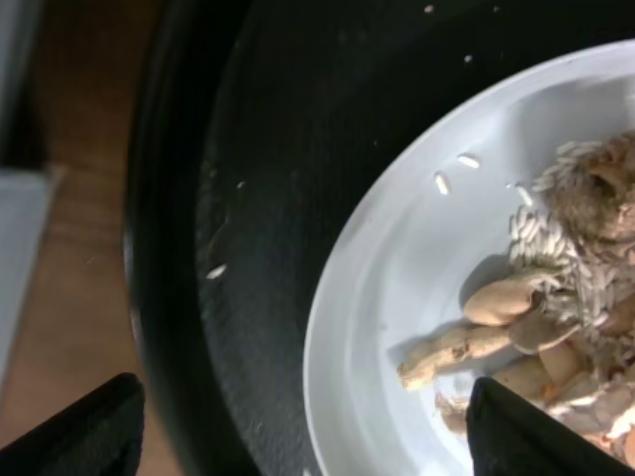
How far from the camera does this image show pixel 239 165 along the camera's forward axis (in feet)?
0.486

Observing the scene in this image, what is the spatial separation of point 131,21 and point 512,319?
0.154 meters

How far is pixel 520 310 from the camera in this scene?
0.140 metres

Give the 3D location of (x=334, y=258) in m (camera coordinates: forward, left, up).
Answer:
(0.135, -0.005, -0.006)

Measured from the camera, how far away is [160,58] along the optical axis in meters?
0.133

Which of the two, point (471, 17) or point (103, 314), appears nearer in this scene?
point (471, 17)

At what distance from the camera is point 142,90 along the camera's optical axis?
0.443 ft

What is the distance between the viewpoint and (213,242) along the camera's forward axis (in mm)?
153

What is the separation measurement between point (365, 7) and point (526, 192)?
0.075 meters

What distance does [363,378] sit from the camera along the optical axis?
156 mm

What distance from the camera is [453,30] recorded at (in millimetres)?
137

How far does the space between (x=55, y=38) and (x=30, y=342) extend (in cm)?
10.9

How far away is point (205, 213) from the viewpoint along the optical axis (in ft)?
0.496

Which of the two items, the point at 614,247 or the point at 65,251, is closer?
the point at 614,247

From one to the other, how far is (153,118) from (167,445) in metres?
0.121

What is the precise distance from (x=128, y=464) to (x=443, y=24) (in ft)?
0.463

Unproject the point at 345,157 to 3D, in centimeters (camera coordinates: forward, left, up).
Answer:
(14.6, -0.9, 2.6)

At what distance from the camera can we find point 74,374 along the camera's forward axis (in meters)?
0.168

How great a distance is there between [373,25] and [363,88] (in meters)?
0.019

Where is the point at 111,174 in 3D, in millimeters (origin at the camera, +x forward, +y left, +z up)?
(153, 70, 22)

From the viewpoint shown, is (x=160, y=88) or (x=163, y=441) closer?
(x=160, y=88)
